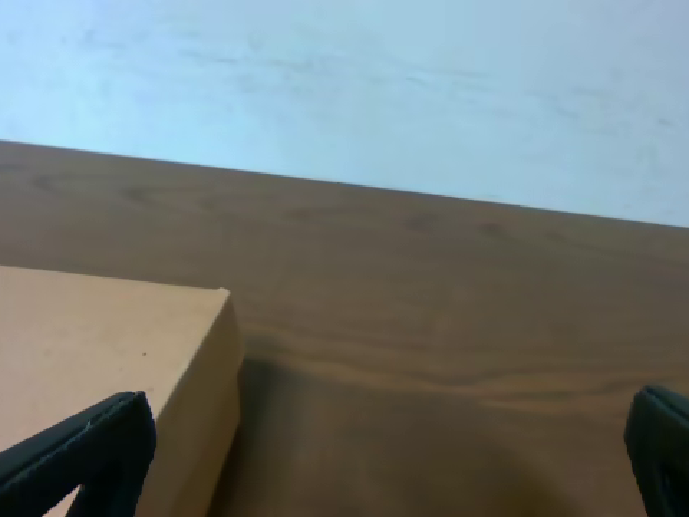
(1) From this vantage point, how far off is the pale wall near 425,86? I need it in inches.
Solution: Around 21.4 in.
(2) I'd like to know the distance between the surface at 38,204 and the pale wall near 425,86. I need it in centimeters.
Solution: Just about 44.5 cm.
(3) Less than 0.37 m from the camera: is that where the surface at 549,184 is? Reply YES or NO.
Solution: NO
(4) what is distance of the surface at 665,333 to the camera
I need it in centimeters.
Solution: Depth: 38.7 cm.
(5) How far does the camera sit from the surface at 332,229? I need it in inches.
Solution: The depth is 20.0 in.
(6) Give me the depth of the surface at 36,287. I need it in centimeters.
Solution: Somewhere near 23.4 cm.
